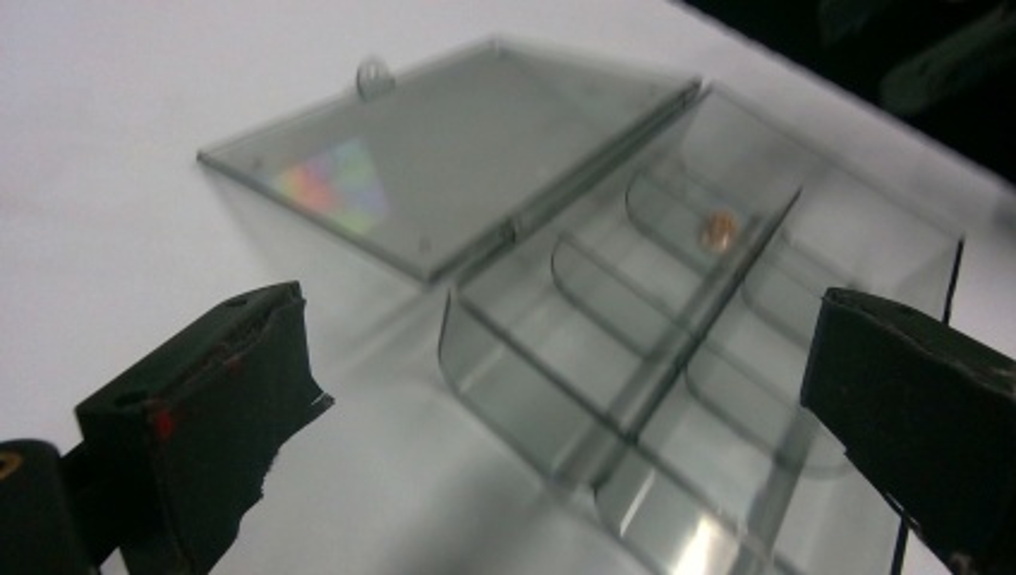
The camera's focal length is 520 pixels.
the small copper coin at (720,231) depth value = 24.6 centimeters.
